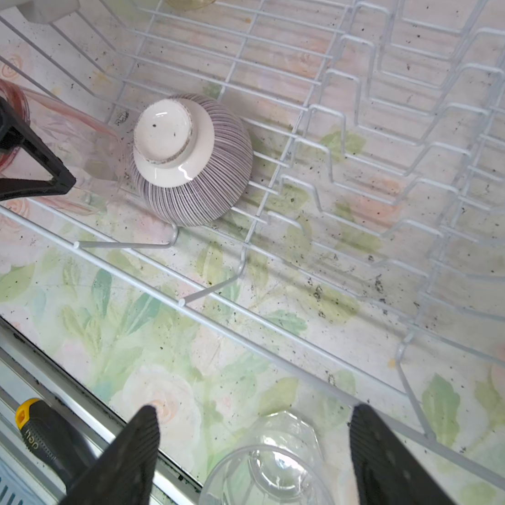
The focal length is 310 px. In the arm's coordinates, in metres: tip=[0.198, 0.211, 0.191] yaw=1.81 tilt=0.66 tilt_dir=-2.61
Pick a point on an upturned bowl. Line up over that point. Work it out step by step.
Upturned bowl: at (195, 165)
Spot straight below the gripper: (296, 343)
Gap right in the image ≈ -0.068 m
Gap up in the image ≈ 0.130 m
Image right, in the arm's axes = (cos(yaw), sin(yaw)) = (cos(1.81), sin(1.81)) = (-0.237, 0.972)
Image up, in the arm's axes = (-sin(yaw), cos(yaw)) = (-0.972, -0.237)
Move = gap right · image right + gap up · image up = -0.068 · (-0.237, 0.972) + 0.130 · (-0.972, -0.237) = (-0.110, -0.097) m
Target = tip + move = (0.198, 0.211) + (-0.110, -0.097) = (0.088, 0.114) m
Distance to move = √((-0.110)² + (-0.097)²) = 0.147 m
Lined up to begin with (within 0.02 m)? 0.147 ≥ 0.02, so no
